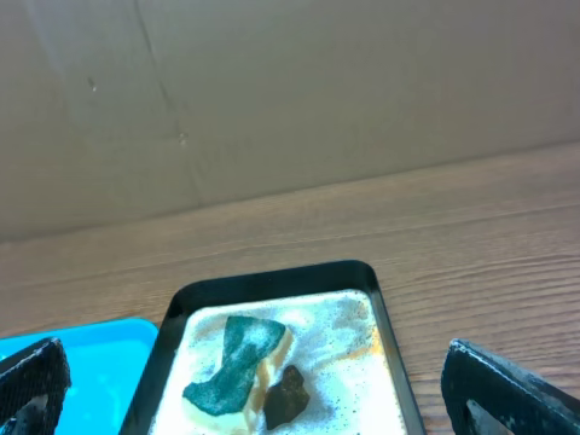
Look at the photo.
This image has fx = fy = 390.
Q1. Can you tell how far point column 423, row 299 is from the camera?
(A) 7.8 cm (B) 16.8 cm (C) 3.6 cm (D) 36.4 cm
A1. (D) 36.4 cm

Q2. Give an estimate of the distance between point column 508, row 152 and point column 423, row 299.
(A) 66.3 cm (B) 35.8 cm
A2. (B) 35.8 cm

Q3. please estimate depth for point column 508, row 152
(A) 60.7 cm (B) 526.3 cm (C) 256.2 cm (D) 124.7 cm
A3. (A) 60.7 cm

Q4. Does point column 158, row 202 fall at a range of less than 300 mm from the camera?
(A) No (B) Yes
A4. (A) No

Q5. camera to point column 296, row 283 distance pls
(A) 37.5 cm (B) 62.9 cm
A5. (A) 37.5 cm

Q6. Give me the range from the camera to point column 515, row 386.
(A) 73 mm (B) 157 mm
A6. (A) 73 mm

